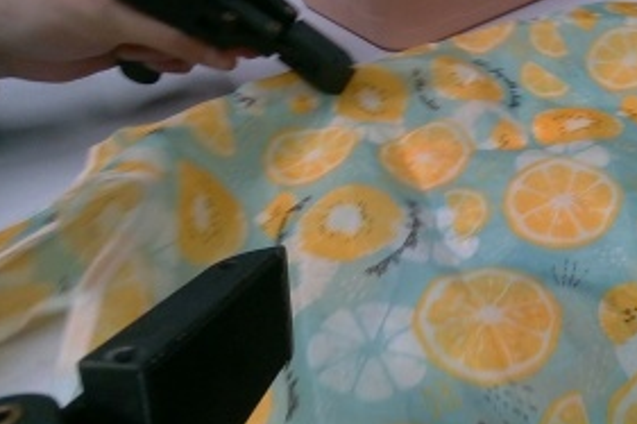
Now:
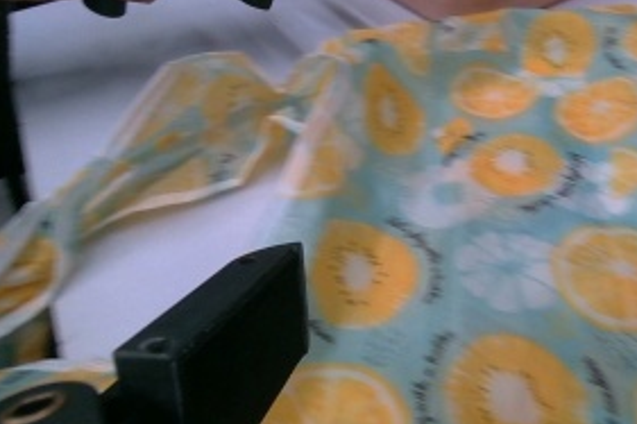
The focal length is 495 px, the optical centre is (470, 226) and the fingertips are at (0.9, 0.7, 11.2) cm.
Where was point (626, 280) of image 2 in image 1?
[495, 324]
